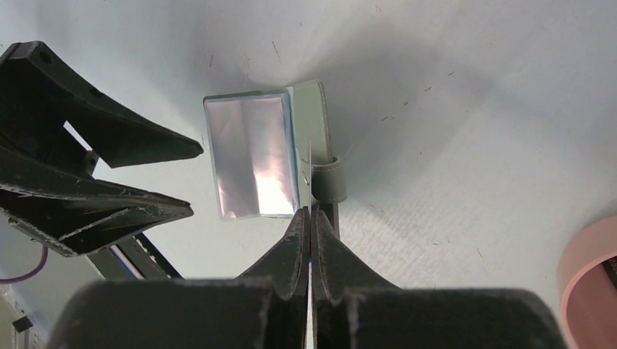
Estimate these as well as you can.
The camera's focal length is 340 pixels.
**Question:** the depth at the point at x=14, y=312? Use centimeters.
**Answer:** 76.9 centimeters

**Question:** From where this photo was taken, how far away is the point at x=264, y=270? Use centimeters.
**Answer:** 8.1 centimeters

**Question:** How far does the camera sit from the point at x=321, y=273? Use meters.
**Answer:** 0.079 meters

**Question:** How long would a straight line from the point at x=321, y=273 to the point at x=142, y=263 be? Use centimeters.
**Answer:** 40.8 centimeters

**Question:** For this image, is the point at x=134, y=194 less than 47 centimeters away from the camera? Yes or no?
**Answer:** yes

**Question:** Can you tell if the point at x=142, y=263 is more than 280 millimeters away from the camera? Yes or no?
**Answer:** yes

